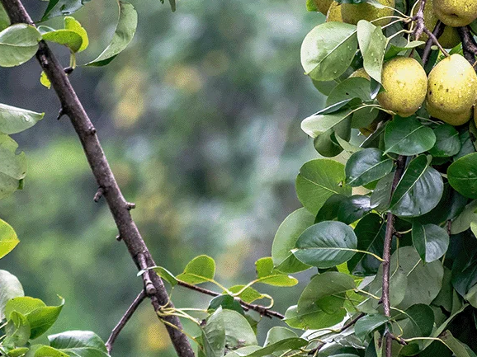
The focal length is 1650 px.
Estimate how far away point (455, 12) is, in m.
1.340
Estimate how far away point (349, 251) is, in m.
1.380
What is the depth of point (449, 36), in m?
1.388
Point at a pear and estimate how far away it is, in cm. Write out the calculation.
Pixel: (451, 91)
Edge pixels: (447, 124), (456, 54)
Span in the image = √((456 - 447)² + (124 - 54)²) = 71 px
Real span ≈ 5.5 cm
Distance from the camera = focal length × real span / span in the image = 1650 × 5.5 / 71 = 127.8 cm
